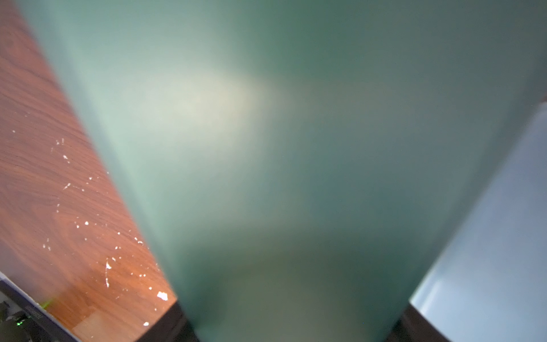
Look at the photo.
Q: depth check: the spot at pixel (60, 81) beyond the spot at pixel (236, 311)? Return JSON.
A: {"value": true}
Q: Distance of the spot at pixel (485, 240) from the lens? In centimetres, please. Return JSON.
A: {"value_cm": 11.5}
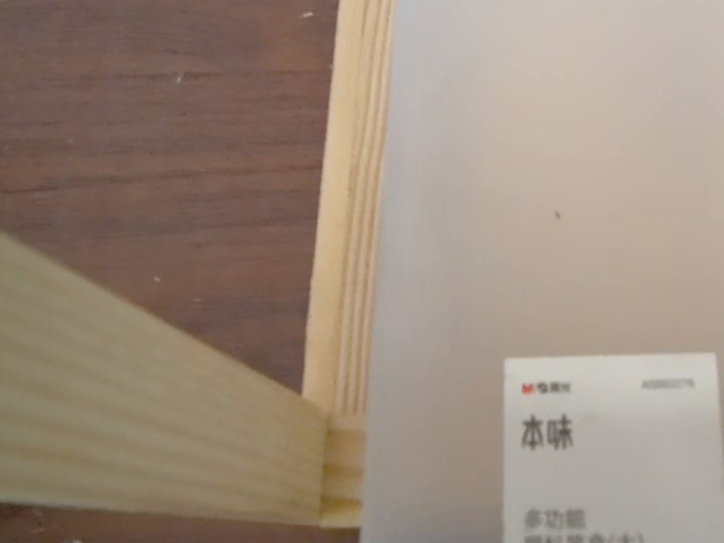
Q: depth check: the spot at pixel (650, 281) beyond the spot at pixel (242, 3)? Return JSON.
A: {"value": false}
Q: Distance of the spot at pixel (74, 246) from the lens? In centimetres, please. Return JSON.
A: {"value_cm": 19.4}
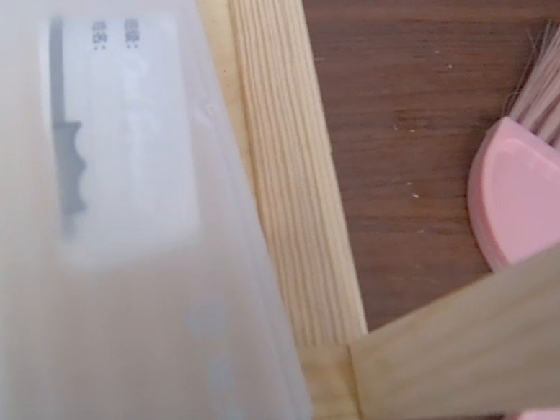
Q: depth check: the spot at pixel (486, 264) beyond the spot at pixel (263, 209)? Return JSON.
A: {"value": true}
Q: Distance of the spot at pixel (403, 284) from the lens? In centimetres, please. Return JSON.
A: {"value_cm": 17.7}
